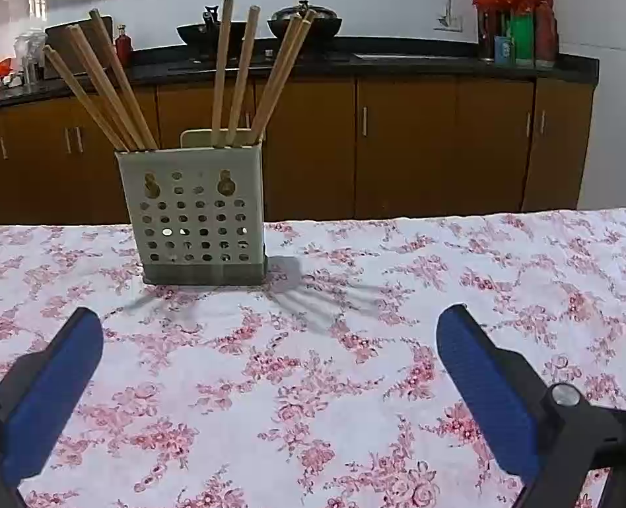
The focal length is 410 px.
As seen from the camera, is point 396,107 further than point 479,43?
No

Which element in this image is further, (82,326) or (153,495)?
(153,495)

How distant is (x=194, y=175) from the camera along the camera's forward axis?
34.4 cm

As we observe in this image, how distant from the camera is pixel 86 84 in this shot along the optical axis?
135.2cm

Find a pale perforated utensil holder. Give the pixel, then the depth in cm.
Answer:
(201,218), 37.2 cm

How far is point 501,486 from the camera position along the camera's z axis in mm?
206

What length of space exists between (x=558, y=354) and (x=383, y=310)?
171mm

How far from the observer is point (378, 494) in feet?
0.695

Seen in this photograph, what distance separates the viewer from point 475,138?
60.75 inches

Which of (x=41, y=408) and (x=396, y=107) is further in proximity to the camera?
(x=396, y=107)

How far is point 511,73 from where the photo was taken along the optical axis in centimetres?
142.2

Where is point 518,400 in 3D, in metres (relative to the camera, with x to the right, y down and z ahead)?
(0.045, 0.033, 0.077)

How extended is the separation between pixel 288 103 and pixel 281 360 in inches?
50.85

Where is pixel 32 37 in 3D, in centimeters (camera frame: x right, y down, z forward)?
(-149.0, -112.4, 155.3)

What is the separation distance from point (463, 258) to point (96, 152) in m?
1.511

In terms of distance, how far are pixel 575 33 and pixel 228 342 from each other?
2131 mm

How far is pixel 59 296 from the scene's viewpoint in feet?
1.207

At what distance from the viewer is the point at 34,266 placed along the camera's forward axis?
41.2 centimetres
